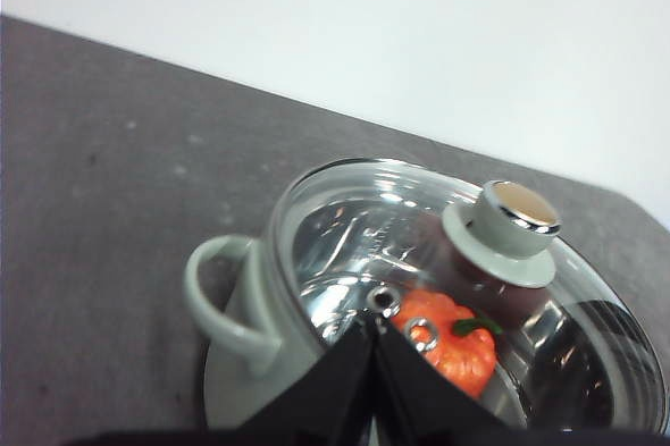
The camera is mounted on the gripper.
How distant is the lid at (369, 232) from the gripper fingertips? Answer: 23.4 centimeters.
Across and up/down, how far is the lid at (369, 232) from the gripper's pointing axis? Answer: 0.2 centimeters to the left, 6.0 centimeters down.
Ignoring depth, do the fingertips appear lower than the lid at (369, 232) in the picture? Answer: Yes.
